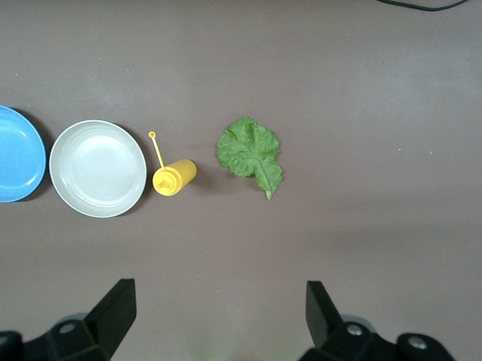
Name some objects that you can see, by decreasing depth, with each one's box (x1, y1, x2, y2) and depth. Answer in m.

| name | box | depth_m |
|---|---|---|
| white plate | [50, 120, 147, 217] | 0.602 |
| blue plate | [0, 105, 46, 202] | 0.586 |
| green lettuce leaf | [217, 117, 282, 199] | 0.578 |
| yellow toy cup | [153, 159, 197, 196] | 0.455 |

